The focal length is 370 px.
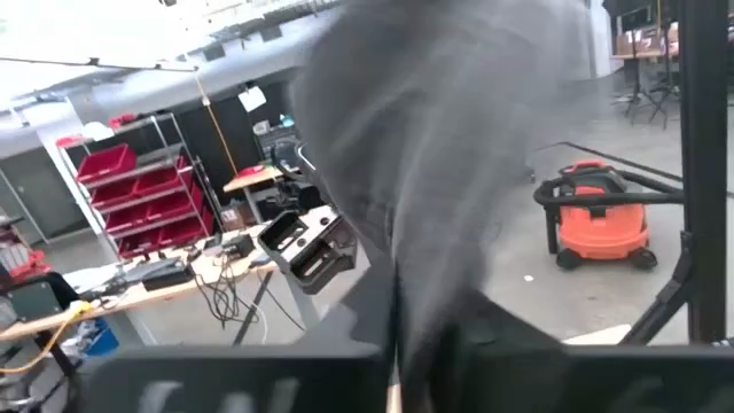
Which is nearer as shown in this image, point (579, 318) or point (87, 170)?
point (579, 318)

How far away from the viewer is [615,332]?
2.427 feet

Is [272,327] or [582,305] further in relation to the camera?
[272,327]

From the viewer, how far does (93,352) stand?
9.198ft

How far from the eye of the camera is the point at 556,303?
87.08 inches

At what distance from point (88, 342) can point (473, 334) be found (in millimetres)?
3710

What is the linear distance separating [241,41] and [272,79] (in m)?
0.62

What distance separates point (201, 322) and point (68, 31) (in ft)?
10.55

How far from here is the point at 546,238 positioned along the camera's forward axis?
293.2 centimetres

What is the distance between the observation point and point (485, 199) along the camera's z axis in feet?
0.26

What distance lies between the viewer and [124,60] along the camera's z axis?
4232mm

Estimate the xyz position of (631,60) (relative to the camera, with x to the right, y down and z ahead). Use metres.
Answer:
(3.656, -2.094, 5.136)

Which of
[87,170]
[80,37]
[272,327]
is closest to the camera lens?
[272,327]

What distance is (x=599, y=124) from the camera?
505.9 cm

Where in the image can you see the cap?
(446,172)

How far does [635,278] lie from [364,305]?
270.0cm

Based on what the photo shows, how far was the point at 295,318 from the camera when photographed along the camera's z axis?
9.268 ft

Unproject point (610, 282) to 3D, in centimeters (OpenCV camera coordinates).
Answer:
(146.1, 44.2, 223.3)
